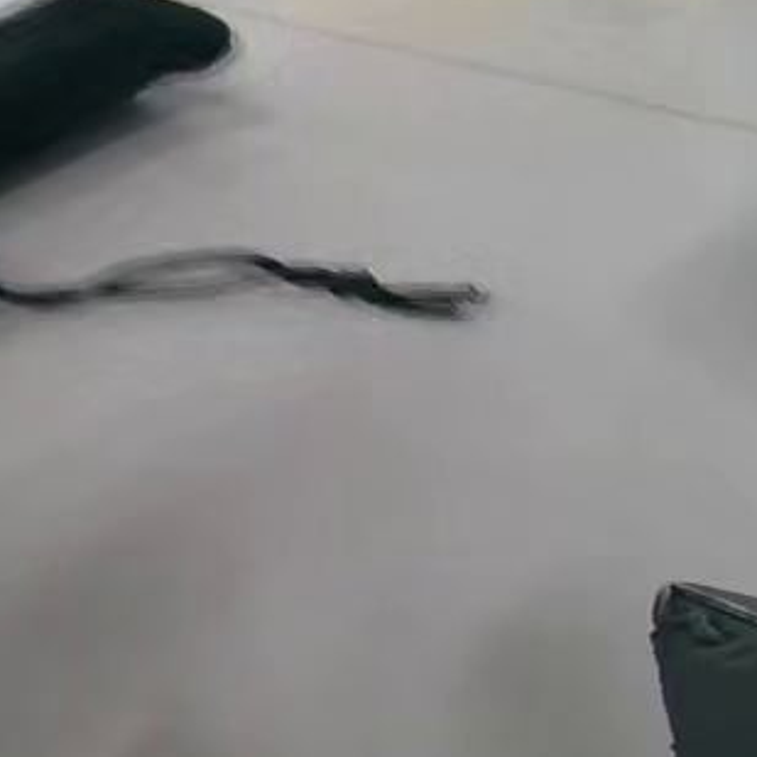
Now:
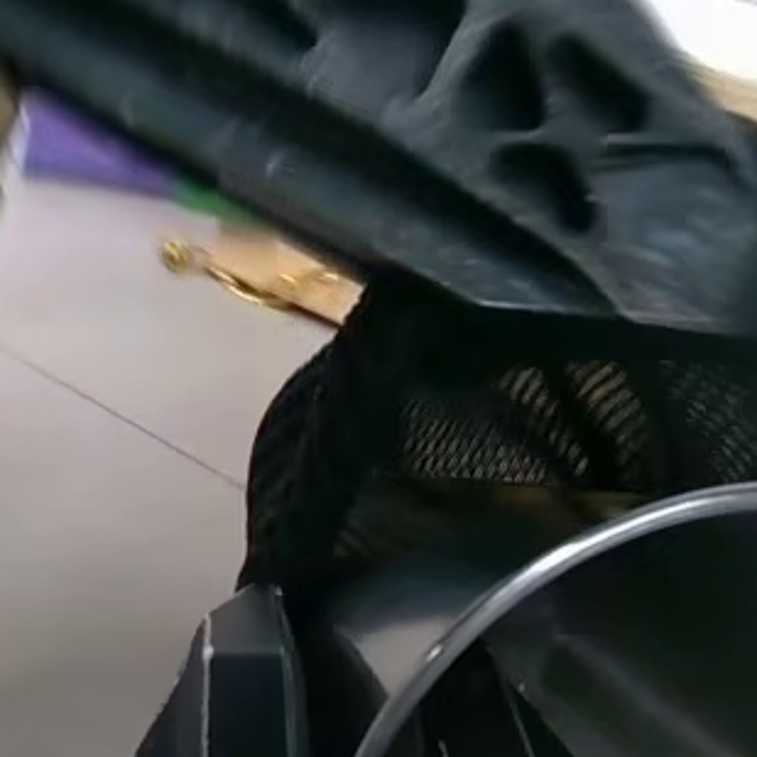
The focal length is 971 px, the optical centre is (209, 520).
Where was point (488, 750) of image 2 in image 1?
on the gripper
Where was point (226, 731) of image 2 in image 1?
on the gripper
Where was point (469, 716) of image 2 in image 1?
on the gripper
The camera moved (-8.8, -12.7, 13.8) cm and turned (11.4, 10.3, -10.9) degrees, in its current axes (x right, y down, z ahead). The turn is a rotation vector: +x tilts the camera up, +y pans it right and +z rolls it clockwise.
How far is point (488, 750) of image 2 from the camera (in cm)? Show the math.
Same point in image 1: it moves with the camera, so can't triangulate
Depth ~ 6.4 cm
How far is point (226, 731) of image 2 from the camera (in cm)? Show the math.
Same point in image 1: it moves with the camera, so can't triangulate
Depth ~ 6.5 cm
